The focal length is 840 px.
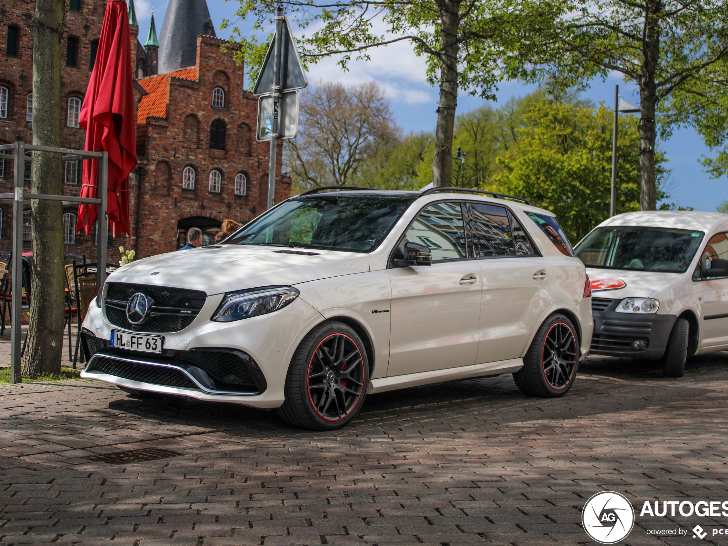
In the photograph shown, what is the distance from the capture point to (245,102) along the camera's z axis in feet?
166

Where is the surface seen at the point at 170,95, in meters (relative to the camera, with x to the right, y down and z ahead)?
(-10.90, -10.01, 47.34)

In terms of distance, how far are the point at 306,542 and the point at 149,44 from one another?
7393 cm

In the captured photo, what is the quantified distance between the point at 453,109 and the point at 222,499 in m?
10.6

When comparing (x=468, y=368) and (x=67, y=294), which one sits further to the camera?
(x=67, y=294)

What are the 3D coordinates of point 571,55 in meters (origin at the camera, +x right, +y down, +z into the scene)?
(5.10, -5.36, 20.66)

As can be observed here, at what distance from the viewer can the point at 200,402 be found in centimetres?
687

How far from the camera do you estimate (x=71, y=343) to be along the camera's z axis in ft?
35.9

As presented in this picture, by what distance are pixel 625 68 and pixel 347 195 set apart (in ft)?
51.2

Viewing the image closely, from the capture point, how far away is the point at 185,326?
5605 mm

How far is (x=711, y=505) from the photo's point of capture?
439cm

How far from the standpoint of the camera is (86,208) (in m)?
9.23

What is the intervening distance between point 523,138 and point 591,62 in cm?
3139

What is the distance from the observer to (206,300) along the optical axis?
18.3ft

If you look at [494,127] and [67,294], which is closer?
[67,294]

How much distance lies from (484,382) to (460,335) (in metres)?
2.34

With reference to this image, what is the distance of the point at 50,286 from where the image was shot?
786cm

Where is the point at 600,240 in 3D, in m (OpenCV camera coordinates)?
(3.31, -0.46, 11.73)

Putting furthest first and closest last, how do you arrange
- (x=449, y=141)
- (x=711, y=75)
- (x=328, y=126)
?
(x=328, y=126), (x=711, y=75), (x=449, y=141)

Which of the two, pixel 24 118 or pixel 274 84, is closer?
pixel 274 84

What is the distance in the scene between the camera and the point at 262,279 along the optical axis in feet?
18.6

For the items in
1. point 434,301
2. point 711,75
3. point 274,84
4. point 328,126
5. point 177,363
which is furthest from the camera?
point 328,126

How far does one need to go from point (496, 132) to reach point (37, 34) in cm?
5553
